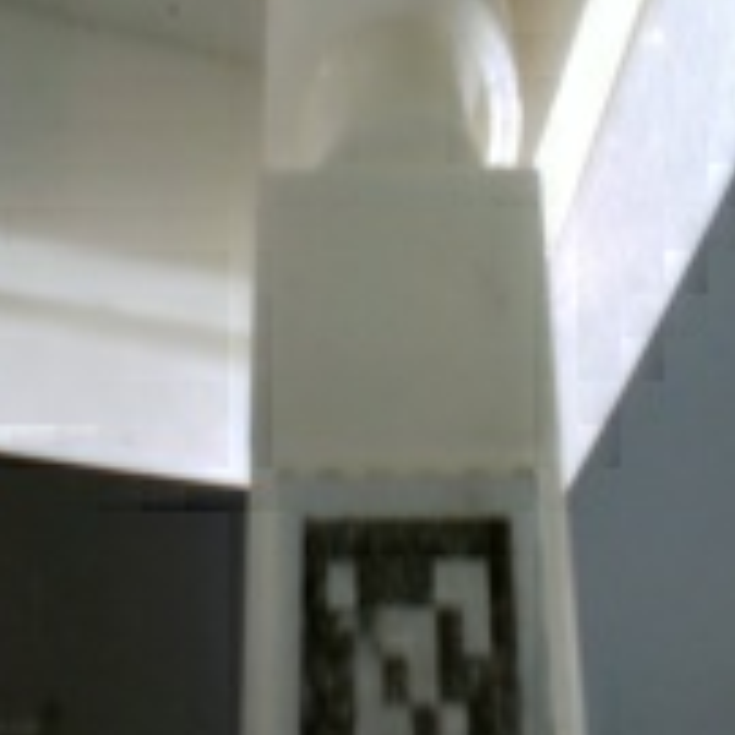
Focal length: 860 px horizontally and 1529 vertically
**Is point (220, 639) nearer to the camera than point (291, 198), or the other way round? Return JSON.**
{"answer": "point (291, 198)"}

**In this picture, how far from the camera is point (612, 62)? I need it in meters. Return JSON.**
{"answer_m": 0.106}

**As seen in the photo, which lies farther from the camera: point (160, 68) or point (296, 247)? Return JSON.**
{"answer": "point (160, 68)"}

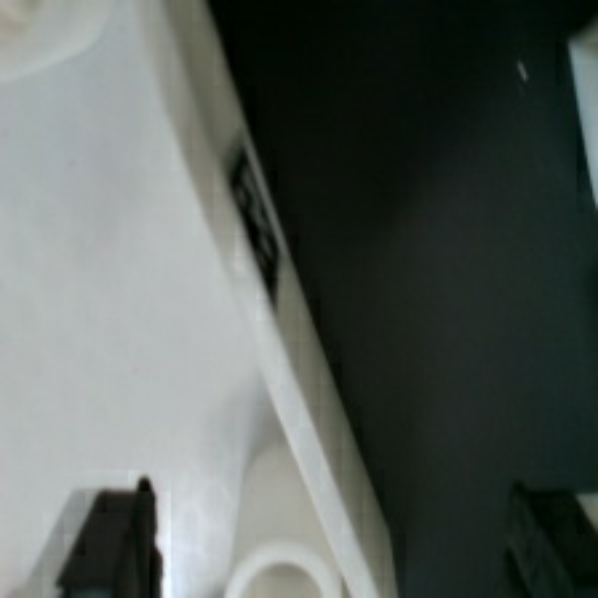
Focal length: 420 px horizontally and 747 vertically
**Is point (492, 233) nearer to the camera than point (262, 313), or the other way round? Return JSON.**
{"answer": "point (262, 313)"}

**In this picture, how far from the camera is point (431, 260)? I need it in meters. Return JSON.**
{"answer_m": 0.123}

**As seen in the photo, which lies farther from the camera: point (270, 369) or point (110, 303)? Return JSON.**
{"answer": "point (110, 303)"}

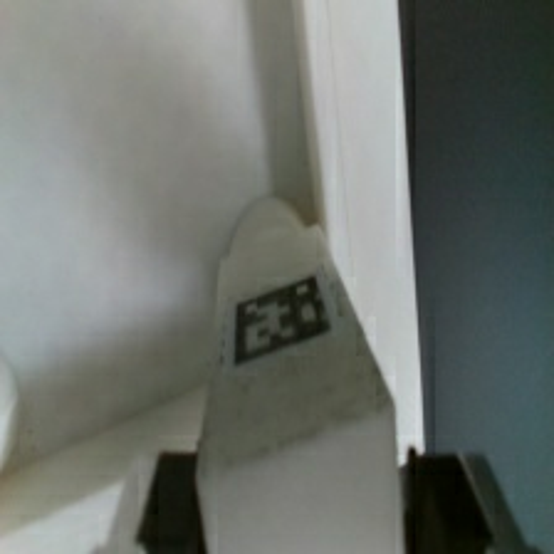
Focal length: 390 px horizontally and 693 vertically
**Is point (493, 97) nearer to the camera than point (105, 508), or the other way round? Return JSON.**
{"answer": "point (105, 508)"}

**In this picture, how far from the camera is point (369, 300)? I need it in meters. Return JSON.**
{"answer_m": 0.130}

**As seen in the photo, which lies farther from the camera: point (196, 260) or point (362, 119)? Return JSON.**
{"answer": "point (196, 260)"}

